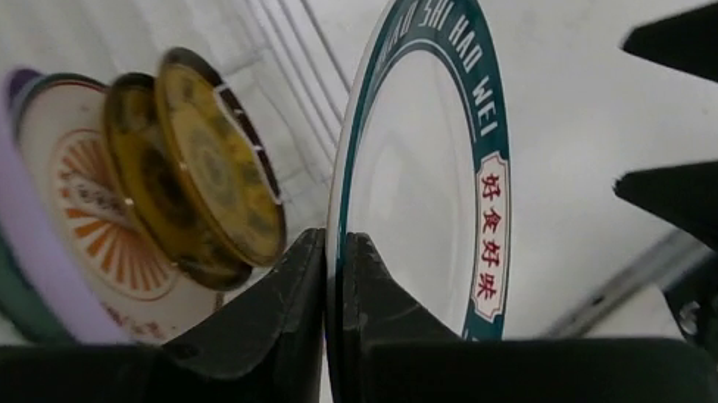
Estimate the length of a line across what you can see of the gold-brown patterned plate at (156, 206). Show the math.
Physical size ≈ 13.1 cm
Opposite edges: (110, 88), (213, 288)
Size in pixels = √((213 - 110)² + (288 - 88)²) = 225 px
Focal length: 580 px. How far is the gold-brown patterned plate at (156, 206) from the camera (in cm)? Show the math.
Distance from the camera = focal length × physical size / size in pixels = 580 × 13.1 / 225 = 33.8 cm
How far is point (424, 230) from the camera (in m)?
0.22
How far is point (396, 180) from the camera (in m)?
0.20
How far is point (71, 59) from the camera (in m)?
0.41
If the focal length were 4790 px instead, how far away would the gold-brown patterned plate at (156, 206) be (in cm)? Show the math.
Distance from the camera = focal length × physical size / size in pixels = 4790 × 13.1 / 225 = 278.9 cm
